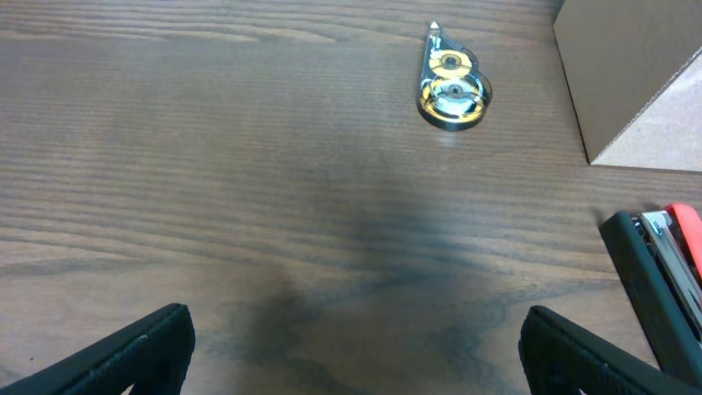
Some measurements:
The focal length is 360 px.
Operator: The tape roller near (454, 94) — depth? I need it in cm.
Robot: ~22.8 cm
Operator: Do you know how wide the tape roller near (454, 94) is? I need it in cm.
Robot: ~4.5 cm
